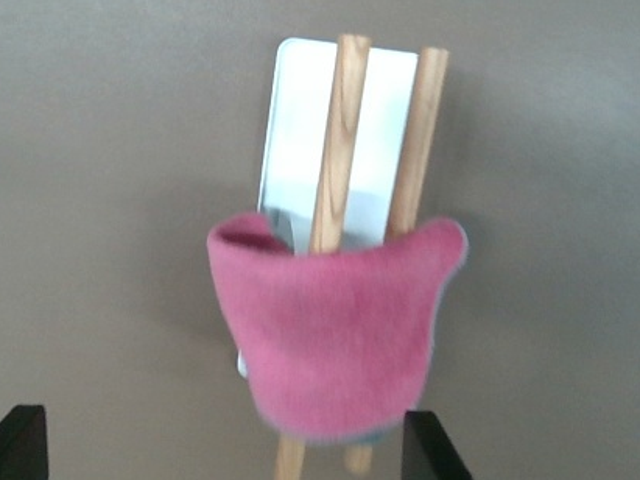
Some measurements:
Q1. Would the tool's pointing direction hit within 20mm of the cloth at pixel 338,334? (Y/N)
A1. N

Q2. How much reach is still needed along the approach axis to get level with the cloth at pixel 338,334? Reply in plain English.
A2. 136mm forward.

